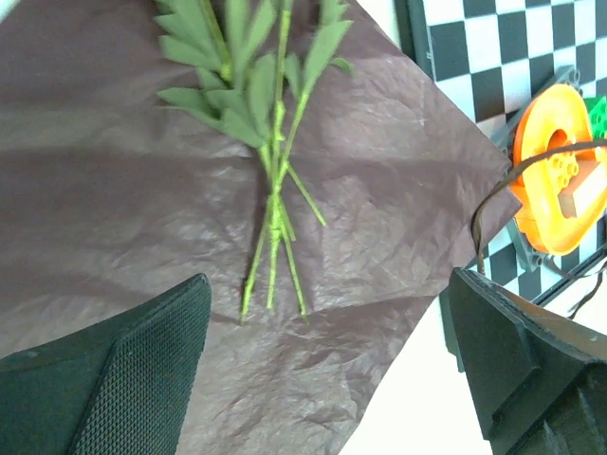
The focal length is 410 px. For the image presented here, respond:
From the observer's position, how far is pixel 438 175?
268 mm

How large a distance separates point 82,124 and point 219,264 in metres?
0.10

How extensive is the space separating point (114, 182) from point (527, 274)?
1.109 feet

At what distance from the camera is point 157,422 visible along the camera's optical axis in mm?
104

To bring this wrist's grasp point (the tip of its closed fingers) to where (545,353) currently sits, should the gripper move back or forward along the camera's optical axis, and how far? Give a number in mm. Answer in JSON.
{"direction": "back", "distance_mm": 69}

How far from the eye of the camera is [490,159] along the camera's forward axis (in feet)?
0.89

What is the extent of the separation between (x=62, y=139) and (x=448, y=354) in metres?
0.32

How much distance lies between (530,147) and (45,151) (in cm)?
29.3

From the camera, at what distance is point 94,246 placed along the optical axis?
0.660 ft

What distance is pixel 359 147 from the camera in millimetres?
252

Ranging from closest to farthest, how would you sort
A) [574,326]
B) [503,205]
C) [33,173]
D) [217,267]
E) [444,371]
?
[574,326] → [33,173] → [217,267] → [503,205] → [444,371]

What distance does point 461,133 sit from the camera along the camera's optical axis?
0.861 ft

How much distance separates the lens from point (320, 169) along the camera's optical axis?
24.6 centimetres

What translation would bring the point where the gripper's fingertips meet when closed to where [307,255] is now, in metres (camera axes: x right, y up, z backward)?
(-0.009, 0.002, -0.103)

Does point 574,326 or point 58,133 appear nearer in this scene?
point 574,326

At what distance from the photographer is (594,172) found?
0.31 m

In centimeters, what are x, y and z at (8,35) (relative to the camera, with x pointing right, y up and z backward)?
(-11.4, 7.4, -16.6)

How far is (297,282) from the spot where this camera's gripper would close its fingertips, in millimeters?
106

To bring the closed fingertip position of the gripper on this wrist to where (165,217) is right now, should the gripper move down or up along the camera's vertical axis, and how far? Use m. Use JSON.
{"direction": "up", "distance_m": 0.024}

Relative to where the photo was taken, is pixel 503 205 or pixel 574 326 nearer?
pixel 574 326

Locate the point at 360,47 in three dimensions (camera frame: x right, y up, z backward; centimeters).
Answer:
(3.4, 10.5, -23.7)

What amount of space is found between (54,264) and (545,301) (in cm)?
39.7

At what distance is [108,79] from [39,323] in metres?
0.11

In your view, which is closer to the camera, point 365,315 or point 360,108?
point 360,108

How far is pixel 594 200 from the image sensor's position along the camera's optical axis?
338 millimetres

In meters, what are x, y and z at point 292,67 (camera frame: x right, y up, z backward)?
(-0.005, 0.085, -0.219)

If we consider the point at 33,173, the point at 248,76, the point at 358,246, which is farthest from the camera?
the point at 358,246
